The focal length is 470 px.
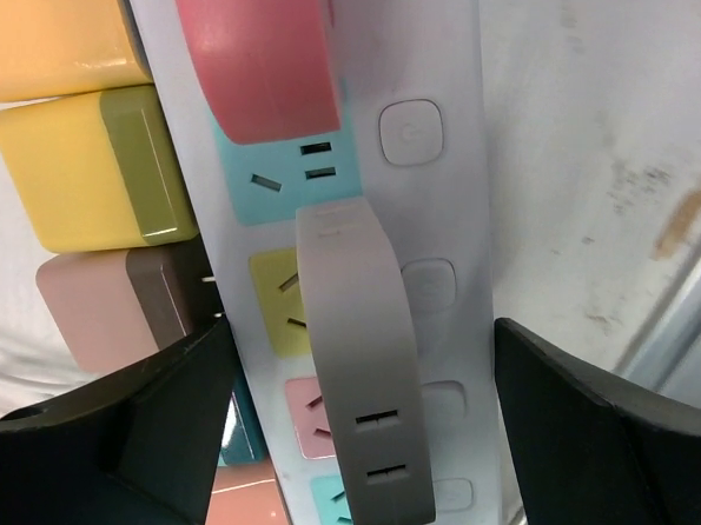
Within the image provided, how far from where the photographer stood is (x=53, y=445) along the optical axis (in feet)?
0.204

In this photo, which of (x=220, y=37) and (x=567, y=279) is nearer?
(x=220, y=37)

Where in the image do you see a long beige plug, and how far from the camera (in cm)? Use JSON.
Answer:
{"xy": [358, 372], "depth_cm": 9.6}

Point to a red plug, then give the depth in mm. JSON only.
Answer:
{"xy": [257, 54], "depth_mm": 87}

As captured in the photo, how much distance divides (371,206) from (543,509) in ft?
0.265

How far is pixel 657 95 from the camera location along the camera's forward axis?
0.133 m

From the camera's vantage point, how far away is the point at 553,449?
0.307 feet

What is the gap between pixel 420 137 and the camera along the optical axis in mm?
112

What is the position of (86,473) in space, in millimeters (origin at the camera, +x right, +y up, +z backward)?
(-39, -31, -69)

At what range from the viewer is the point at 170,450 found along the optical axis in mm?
96

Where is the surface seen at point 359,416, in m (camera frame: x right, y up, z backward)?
(0.002, -0.033, -0.100)

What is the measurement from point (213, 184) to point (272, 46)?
42 mm

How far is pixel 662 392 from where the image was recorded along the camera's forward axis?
17.2 centimetres

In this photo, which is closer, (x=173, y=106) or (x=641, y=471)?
(x=641, y=471)

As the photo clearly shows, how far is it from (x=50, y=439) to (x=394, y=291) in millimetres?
61

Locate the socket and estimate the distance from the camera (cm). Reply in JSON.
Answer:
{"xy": [449, 184], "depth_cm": 11.6}

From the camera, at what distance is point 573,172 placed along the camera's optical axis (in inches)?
5.63

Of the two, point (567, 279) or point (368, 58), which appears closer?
point (368, 58)

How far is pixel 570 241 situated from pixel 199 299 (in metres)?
0.120

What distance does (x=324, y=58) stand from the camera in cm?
8.8
